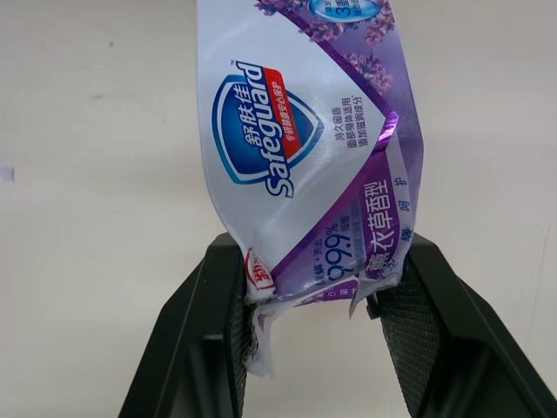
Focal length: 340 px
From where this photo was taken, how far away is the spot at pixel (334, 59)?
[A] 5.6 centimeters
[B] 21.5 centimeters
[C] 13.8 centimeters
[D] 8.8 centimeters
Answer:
D
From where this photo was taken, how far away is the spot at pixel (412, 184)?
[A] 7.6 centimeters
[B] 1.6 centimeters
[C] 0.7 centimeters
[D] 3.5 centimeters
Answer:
A
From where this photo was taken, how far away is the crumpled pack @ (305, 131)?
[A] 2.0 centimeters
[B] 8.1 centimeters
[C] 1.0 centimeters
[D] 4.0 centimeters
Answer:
B
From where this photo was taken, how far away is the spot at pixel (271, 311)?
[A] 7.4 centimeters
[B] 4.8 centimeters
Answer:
A
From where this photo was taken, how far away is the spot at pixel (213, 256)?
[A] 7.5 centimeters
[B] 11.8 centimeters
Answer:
A
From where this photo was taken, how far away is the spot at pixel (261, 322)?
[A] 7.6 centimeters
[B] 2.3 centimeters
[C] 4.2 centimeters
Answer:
A
